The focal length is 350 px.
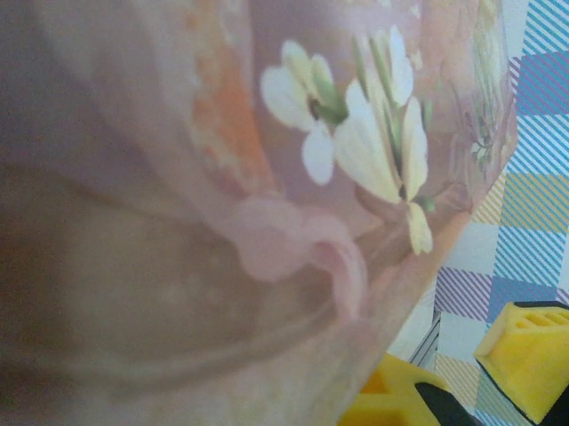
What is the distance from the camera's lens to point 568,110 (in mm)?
503

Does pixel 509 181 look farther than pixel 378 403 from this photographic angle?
Yes

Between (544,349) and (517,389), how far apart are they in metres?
0.022

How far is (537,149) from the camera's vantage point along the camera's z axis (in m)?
0.531

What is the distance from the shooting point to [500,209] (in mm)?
571

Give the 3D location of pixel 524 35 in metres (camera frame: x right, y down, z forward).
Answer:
(0.369, -0.270, 0.520)

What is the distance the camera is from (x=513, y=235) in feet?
1.856

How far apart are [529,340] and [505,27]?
57.0cm

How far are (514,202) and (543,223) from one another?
0.050m

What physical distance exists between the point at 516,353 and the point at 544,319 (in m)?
0.026

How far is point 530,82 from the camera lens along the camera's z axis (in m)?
0.524

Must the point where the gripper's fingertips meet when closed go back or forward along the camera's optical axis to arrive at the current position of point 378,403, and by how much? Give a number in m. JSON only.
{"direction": "back", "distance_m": 0.035}

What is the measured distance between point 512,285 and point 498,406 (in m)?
0.231

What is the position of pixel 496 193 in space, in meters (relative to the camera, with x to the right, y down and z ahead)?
(0.359, -0.034, 0.572)

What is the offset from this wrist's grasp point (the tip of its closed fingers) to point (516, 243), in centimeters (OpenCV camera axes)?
(38.7, 1.3, 47.3)

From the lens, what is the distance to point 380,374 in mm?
64

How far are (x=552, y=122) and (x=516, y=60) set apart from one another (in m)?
0.109

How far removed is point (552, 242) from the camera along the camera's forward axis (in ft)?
1.760

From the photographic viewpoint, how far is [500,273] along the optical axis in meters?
0.585

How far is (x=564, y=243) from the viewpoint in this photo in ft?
1.730

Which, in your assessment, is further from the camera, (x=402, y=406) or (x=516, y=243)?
(x=516, y=243)

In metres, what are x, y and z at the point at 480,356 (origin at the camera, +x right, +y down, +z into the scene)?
(0.087, 0.062, 0.150)

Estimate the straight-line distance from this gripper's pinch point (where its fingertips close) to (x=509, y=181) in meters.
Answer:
0.602
